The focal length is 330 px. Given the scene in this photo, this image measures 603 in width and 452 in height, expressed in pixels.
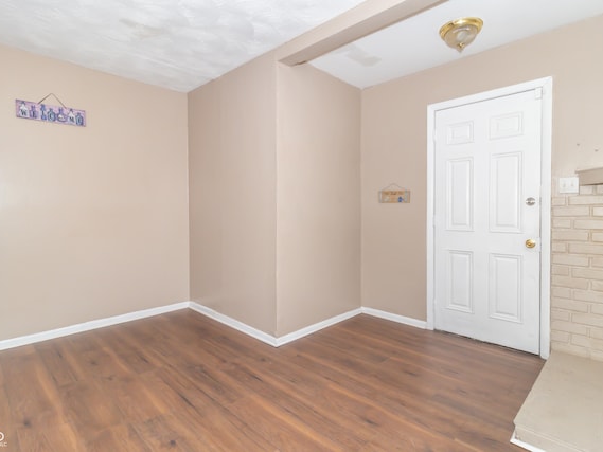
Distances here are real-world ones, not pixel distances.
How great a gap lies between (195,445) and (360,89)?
3667mm

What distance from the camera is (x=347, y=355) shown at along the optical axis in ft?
9.32

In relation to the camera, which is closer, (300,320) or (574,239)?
(574,239)

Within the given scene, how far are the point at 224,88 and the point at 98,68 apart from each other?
1248 mm

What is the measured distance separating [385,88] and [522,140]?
1537mm

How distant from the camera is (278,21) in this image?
254cm

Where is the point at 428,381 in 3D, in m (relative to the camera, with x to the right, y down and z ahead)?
(0.92, 1.13, 2.37)

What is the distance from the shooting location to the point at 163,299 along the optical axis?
409 cm

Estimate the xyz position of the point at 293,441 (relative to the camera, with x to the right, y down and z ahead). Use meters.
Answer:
(-0.04, 1.17, 1.80)

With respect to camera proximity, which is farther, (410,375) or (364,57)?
(364,57)

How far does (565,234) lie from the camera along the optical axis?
2.55 meters

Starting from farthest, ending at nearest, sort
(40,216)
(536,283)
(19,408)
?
(40,216) > (536,283) > (19,408)

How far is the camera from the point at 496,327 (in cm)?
294

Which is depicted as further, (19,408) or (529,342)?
(529,342)

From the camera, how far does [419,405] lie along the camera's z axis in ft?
6.82

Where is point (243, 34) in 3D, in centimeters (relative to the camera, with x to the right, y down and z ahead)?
(-47, -157, 274)

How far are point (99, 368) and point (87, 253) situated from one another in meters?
1.34

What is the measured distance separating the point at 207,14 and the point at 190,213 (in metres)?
2.35

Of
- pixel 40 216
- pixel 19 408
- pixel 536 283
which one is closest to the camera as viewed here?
pixel 19 408

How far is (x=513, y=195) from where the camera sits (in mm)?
2802

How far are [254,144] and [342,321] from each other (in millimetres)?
2112

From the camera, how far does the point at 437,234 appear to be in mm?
3310

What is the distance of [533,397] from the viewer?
2049 millimetres
